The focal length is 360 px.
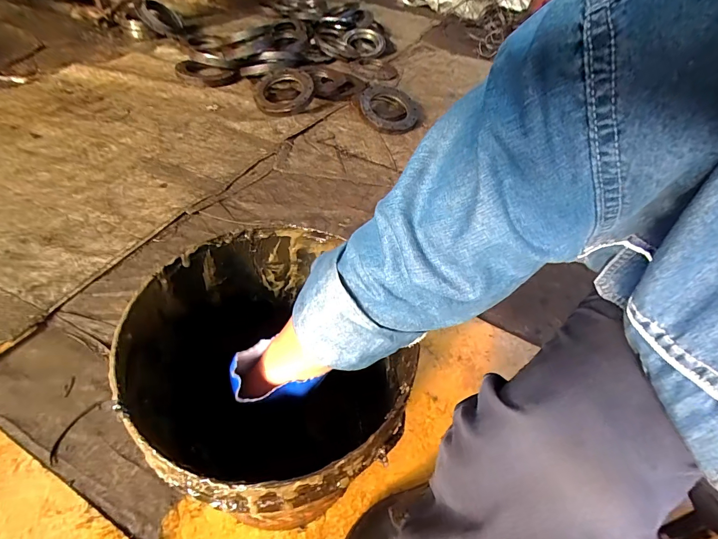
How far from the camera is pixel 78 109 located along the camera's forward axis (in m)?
1.25

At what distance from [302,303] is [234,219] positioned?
0.70 m

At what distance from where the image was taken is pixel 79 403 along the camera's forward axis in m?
0.64

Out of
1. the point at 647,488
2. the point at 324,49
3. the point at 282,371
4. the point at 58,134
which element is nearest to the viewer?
the point at 647,488

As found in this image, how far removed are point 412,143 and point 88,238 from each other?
3.170 ft

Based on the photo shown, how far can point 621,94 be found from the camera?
0.14 m

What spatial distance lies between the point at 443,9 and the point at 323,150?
1.40 m

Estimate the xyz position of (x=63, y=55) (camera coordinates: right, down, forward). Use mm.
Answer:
(-1236, -892, 1524)

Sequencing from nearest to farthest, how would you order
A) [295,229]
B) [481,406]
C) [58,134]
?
[481,406] < [295,229] < [58,134]

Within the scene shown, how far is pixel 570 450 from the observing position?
201 mm

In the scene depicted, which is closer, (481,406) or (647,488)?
(647,488)

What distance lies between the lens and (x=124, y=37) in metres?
1.58

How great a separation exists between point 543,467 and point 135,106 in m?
1.50

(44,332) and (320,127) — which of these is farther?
(320,127)

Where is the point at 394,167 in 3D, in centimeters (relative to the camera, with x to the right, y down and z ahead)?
(10.9, -31.7, 112.9)

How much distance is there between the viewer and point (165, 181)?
101.6 cm

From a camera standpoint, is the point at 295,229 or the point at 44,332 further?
the point at 44,332

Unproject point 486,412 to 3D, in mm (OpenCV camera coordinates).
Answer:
(89, 99, 253)

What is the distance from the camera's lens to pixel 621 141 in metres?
0.14

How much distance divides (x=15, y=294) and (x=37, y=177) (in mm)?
445

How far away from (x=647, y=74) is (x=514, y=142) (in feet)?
0.16

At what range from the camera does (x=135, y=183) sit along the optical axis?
1006 mm

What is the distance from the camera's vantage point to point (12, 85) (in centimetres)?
140.2
